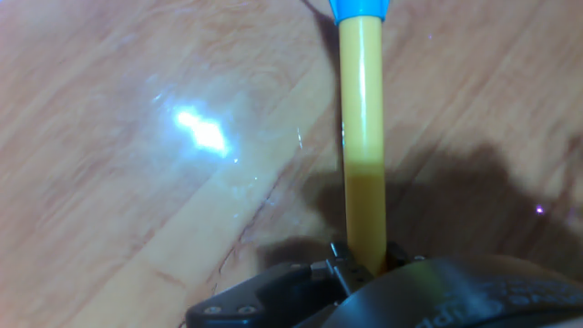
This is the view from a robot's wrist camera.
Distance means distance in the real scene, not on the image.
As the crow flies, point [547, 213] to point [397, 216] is 0.109m.
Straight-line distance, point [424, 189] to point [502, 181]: 0.057m.
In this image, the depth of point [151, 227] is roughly 0.262m.
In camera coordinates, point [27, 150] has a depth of 0.253m.
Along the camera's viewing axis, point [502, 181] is 0.288m out.
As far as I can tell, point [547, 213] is 0.292m from the camera.
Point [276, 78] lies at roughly 0.270m from the camera.
